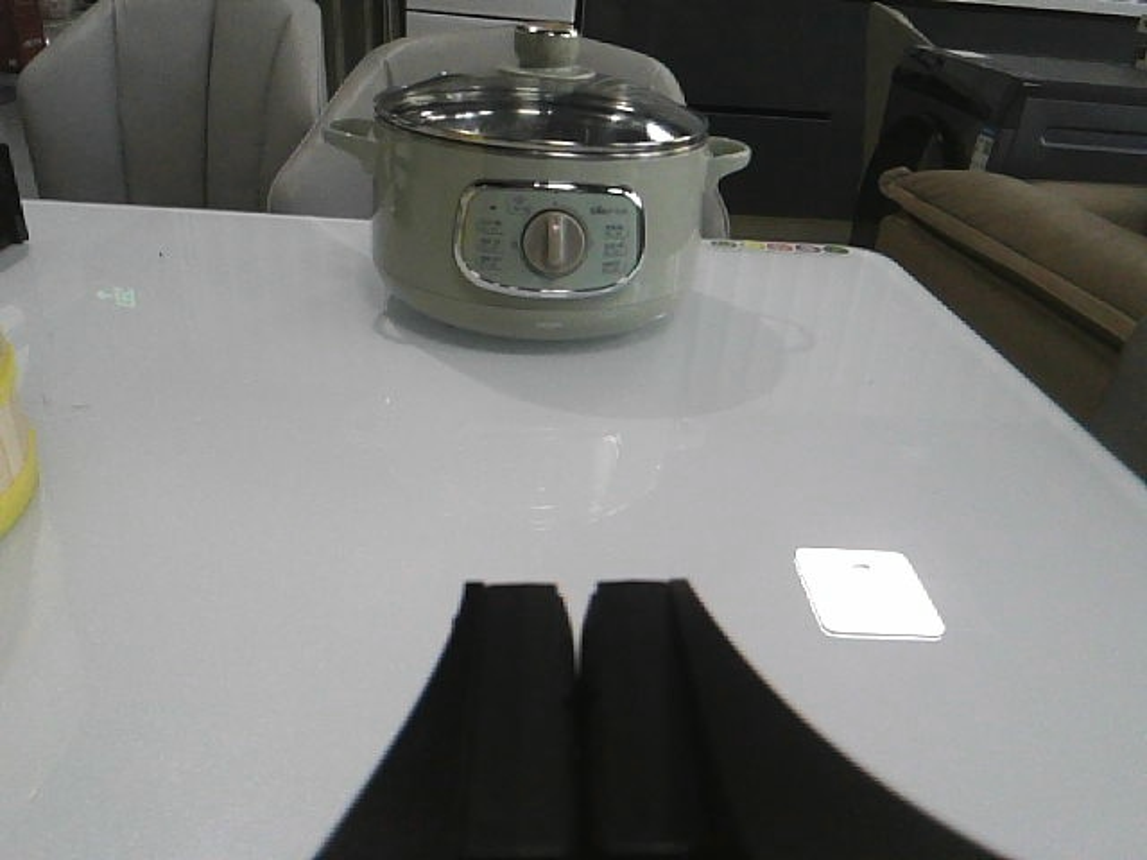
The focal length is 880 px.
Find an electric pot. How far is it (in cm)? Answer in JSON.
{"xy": [543, 183], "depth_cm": 54.0}
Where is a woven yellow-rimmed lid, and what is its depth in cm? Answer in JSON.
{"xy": [25, 464], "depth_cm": 41.6}
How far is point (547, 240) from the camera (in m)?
0.548
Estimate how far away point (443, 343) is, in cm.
61.4
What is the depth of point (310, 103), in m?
1.335
